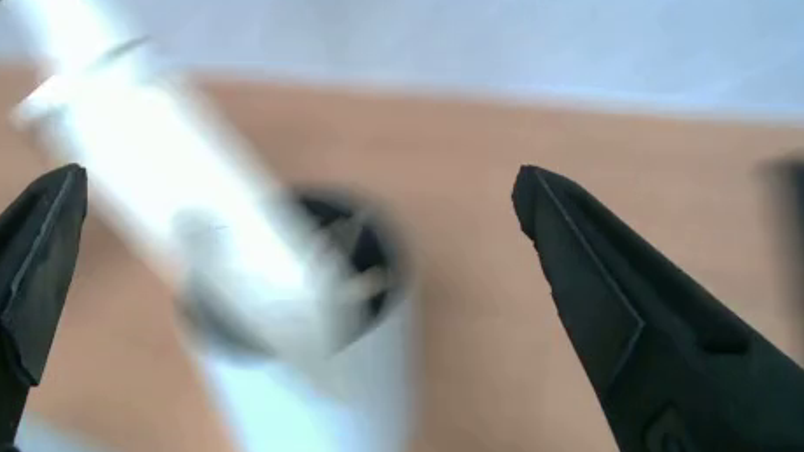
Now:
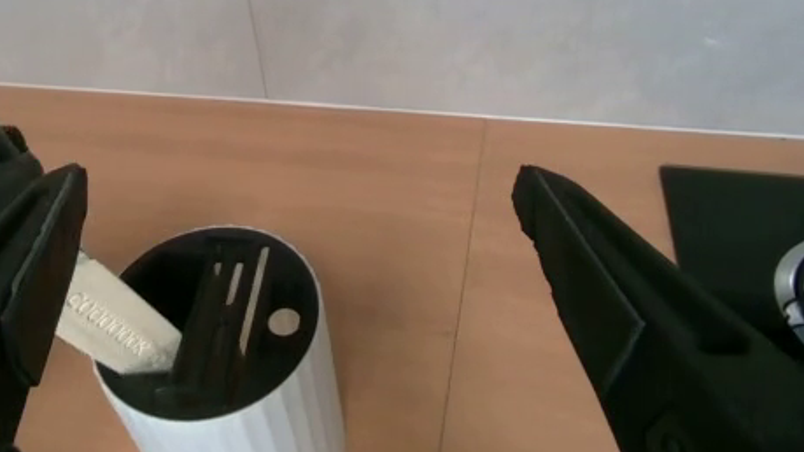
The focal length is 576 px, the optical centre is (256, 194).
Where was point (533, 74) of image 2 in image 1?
[632, 61]
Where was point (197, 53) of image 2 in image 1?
[275, 30]
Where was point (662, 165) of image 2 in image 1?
[779, 165]
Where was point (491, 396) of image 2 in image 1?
[572, 392]
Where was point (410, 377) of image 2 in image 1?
[486, 366]
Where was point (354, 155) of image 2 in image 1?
[432, 139]
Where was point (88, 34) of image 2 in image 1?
[168, 9]
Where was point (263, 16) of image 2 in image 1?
out of view
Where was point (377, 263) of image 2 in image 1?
[453, 249]
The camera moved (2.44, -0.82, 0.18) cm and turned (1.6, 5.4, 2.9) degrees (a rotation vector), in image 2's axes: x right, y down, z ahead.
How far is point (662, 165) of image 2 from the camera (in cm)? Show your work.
Same point in image 1: (779, 165)
Lens distortion: too large to triangulate
Estimated depth: about 64.0 cm
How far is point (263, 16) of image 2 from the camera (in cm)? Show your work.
Same point in image 1: out of view, so can't triangulate
Estimated depth: about 77.9 cm
